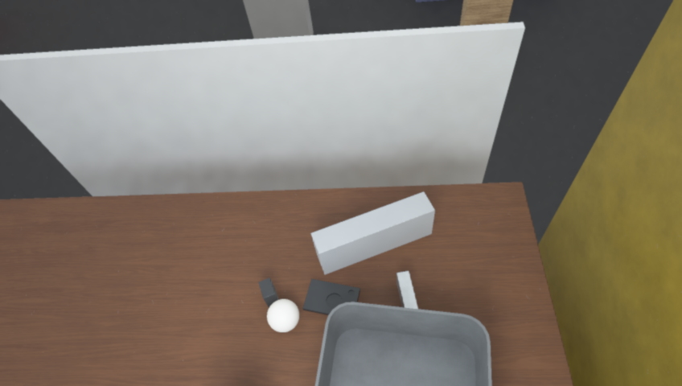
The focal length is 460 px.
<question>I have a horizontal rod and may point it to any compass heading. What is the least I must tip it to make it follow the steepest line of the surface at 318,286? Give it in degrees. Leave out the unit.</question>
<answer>0</answer>
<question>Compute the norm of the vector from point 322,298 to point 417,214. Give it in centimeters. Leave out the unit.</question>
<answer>23.5</answer>
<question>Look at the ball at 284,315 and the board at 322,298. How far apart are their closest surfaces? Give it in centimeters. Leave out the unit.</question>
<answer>1.3</answer>
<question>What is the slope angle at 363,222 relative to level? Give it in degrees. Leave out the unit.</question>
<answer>0</answer>
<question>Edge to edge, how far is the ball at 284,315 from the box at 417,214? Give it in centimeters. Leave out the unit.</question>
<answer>8.5</answer>
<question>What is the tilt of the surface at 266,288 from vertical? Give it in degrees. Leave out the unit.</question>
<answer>90</answer>
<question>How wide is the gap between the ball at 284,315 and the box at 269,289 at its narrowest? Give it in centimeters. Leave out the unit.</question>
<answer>0.7</answer>
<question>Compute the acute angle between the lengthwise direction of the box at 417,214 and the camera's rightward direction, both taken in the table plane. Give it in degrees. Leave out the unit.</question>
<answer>20</answer>
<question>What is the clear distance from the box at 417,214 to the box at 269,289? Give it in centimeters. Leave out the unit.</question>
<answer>9.7</answer>
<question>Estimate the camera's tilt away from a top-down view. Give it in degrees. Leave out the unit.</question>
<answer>35</answer>
